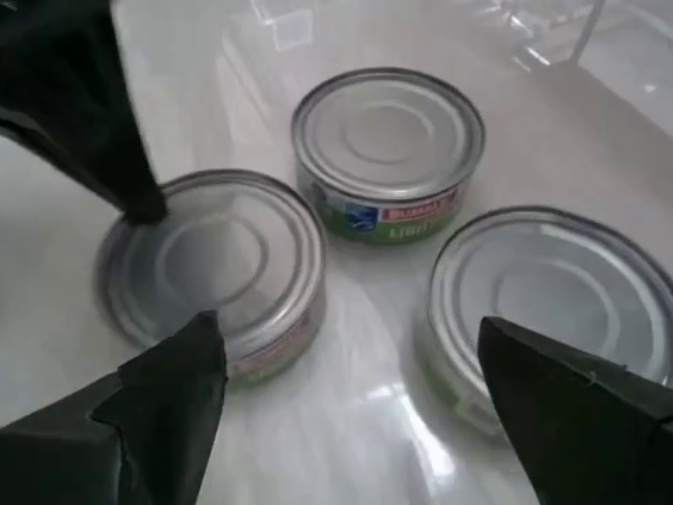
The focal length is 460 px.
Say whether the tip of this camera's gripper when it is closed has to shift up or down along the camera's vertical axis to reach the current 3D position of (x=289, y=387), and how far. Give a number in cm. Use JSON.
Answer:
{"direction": "down", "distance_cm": 3.4}

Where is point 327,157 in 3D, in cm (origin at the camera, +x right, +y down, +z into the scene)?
(-0.4, -4.2, 20.1)

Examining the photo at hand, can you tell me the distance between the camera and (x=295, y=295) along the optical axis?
169 millimetres

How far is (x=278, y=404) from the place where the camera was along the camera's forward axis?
0.567 feet

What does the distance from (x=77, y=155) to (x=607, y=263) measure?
0.642ft

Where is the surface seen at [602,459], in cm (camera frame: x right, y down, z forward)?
(4.0, 3.1, 6.9)

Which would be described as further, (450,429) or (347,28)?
(347,28)

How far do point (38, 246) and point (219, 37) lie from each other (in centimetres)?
18.7

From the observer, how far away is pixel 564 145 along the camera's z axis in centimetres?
25.1

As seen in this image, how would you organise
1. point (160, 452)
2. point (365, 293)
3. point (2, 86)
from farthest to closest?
1. point (365, 293)
2. point (2, 86)
3. point (160, 452)

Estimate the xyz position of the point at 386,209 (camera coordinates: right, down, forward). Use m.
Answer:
(0.021, -0.018, 0.192)

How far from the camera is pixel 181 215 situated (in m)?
0.189

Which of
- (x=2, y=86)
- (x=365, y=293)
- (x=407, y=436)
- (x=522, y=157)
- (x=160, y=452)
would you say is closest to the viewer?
(x=160, y=452)

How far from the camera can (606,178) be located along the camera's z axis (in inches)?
9.34

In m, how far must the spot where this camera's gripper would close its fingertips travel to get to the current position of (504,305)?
0.074

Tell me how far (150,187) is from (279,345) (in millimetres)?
84

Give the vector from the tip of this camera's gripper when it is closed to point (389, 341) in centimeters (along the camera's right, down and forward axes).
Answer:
(1.6, 1.7, 7.8)

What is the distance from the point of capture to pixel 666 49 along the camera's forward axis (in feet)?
0.978

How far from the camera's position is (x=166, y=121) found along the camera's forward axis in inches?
10.40

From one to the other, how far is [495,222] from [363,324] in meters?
0.067

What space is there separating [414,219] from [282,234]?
0.191ft

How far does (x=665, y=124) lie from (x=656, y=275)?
0.466 ft

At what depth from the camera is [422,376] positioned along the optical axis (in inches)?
7.07

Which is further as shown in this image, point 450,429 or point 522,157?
point 522,157

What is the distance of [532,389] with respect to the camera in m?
0.086

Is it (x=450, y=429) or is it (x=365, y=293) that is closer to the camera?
(x=450, y=429)

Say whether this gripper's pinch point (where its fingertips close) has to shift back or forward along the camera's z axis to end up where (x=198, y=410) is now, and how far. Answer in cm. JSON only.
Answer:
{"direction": "back", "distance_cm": 2.4}
